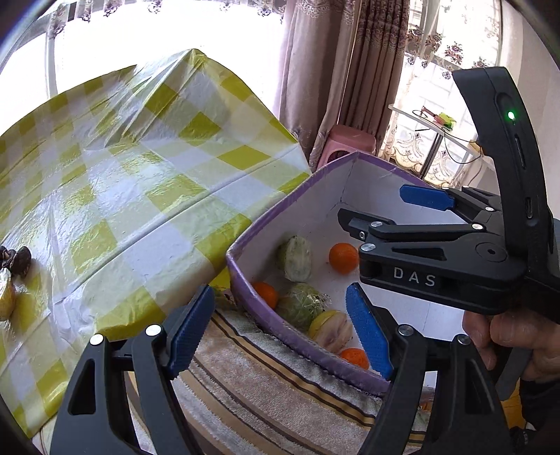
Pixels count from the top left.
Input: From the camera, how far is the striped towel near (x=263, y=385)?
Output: The camera sees the striped towel near (x=263, y=385) at a depth of 4.6 in.
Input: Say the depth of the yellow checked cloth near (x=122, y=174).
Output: The camera is separated from the yellow checked cloth near (x=122, y=174) by 9.5 in.
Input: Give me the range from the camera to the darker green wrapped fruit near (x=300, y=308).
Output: From the viewpoint of this photo, the darker green wrapped fruit near (x=300, y=308) is 9.0 in away.
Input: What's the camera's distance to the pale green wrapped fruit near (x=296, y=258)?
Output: Looking through the camera, the pale green wrapped fruit near (x=296, y=258) is about 10.7 in away.
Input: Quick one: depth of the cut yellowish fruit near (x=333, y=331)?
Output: From the lens, the cut yellowish fruit near (x=333, y=331) is about 8.2 in away.
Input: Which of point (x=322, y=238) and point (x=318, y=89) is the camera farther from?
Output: In this photo, of point (x=322, y=238) and point (x=318, y=89), the more distant one is point (x=318, y=89).
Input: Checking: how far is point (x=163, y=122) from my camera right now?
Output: From the lens, point (x=163, y=122) is about 12.2 in away.
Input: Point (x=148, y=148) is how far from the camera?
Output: Point (x=148, y=148) lies at roughly 11.6 in from the camera.
